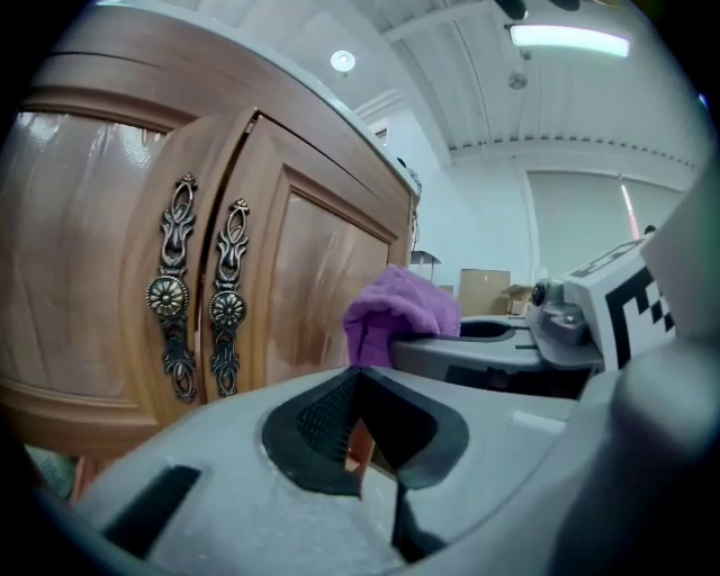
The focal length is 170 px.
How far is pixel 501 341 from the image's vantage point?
8.4cm

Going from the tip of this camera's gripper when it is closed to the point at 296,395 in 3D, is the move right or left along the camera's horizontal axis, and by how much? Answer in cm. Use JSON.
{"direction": "left", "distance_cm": 3.9}

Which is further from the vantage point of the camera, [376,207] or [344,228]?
[376,207]

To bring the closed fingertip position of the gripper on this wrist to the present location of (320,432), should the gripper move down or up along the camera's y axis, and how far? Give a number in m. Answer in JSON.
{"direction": "down", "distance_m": 0.018}

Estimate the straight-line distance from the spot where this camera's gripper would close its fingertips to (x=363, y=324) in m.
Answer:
0.03

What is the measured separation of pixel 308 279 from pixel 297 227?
0.05m

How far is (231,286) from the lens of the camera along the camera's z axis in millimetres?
98

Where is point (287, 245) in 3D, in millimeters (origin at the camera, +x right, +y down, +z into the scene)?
(-64, -34, 139)

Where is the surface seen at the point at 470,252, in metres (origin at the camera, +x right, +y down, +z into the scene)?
(1.445, -0.429, 1.996)

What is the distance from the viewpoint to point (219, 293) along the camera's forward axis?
92 mm

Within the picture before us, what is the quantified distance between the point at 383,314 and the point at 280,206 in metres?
0.12

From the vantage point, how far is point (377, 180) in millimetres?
225

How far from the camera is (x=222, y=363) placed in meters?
0.10

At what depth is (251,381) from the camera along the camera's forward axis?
0.11 meters

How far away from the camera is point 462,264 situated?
2046mm

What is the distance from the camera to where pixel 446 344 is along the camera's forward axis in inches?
3.80

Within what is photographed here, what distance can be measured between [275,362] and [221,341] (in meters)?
0.05

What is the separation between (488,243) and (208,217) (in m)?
2.54

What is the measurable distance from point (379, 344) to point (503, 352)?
8.2cm

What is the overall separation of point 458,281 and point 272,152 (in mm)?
2371

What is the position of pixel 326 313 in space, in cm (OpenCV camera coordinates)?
(-3.7, 3.0, 17.9)

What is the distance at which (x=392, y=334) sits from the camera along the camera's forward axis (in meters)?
0.12

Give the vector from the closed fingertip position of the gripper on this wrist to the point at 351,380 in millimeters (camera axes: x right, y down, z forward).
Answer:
(-13, 3, -18)

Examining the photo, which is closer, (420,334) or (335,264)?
(420,334)

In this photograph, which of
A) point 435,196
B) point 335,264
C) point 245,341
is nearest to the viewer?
point 245,341

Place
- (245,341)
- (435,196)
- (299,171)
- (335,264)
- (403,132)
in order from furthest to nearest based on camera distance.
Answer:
(403,132) > (435,196) > (335,264) > (299,171) > (245,341)

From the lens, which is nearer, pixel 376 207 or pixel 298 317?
pixel 298 317
